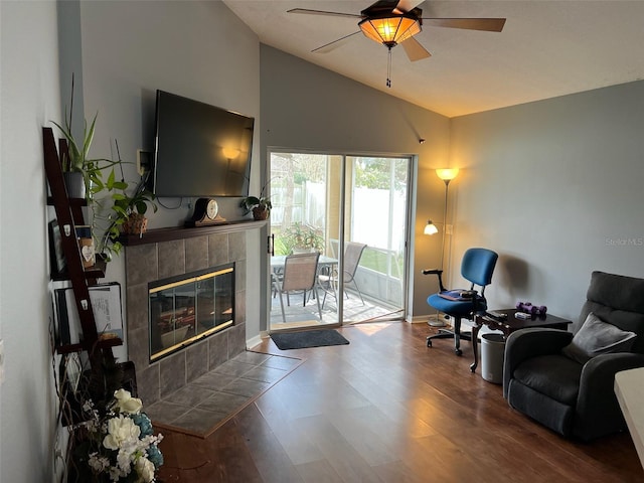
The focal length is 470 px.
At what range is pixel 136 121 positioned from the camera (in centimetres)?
315

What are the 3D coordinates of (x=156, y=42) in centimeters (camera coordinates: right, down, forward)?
(-115, -138, 326)

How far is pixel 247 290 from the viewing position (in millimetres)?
4664

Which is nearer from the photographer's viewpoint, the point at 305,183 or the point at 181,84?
the point at 181,84

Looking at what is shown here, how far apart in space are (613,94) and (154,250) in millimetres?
3738

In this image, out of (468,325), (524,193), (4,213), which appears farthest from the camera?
(468,325)

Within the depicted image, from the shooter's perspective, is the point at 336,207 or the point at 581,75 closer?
the point at 581,75

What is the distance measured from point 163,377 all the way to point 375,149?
10.8 ft

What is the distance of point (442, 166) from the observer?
18.6 ft

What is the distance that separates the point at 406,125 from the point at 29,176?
449cm

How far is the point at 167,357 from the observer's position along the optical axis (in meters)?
3.57

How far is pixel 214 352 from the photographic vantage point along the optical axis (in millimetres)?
4137

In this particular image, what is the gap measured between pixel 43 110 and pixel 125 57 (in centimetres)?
139

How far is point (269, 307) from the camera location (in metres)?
5.11

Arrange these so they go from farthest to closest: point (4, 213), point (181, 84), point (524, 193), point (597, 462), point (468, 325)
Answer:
point (468, 325), point (524, 193), point (181, 84), point (597, 462), point (4, 213)

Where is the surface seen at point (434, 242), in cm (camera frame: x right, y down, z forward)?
(137, 1, 573)

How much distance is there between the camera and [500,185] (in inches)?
194

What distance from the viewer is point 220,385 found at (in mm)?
3779

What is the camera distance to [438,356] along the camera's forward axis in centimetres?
458

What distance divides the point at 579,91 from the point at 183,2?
328cm

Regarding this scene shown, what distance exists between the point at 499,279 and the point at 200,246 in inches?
122

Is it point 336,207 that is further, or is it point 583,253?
point 336,207

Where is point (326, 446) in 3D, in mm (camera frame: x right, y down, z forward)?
(28, 1273, 2912)
